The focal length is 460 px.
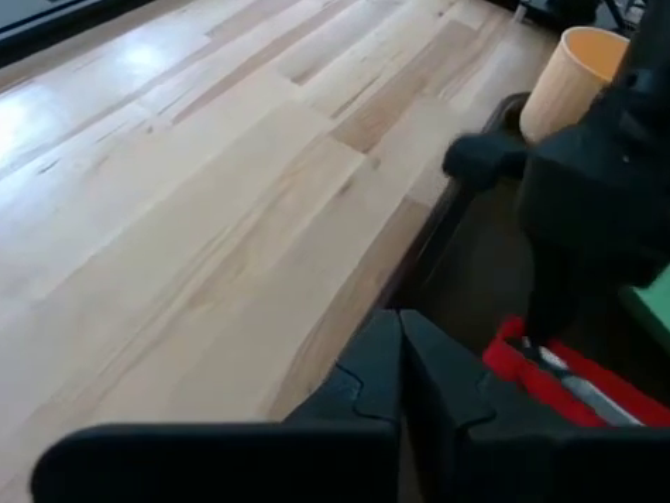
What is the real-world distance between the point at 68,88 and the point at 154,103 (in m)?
0.06

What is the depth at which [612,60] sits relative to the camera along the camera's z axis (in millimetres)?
365

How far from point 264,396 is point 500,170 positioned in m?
0.18

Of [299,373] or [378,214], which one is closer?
[299,373]

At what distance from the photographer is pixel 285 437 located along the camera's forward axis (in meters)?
0.04

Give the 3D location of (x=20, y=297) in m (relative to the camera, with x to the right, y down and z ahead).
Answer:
(-0.169, 0.025, 0.253)

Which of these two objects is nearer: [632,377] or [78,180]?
[632,377]

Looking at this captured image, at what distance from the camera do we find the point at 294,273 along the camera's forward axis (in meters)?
0.29

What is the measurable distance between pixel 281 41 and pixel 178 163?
0.636 feet

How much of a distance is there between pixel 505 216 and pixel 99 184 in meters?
0.29

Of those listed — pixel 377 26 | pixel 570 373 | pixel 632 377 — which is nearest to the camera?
pixel 570 373

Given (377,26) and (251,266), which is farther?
(377,26)

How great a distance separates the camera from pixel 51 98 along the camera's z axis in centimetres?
35.0

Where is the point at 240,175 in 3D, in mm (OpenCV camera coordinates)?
(-67, -54, 333)

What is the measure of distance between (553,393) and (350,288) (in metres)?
0.13

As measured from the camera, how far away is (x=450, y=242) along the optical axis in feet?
1.05

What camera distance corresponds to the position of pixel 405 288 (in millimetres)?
283

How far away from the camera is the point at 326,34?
18.54 inches

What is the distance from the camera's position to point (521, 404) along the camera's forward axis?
2.43 inches

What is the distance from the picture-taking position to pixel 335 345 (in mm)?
263

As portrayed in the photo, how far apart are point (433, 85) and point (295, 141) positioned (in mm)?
172

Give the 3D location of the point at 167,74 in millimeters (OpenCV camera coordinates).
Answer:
(-139, -148, 389)

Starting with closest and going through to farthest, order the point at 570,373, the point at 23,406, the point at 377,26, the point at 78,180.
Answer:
the point at 23,406
the point at 570,373
the point at 78,180
the point at 377,26
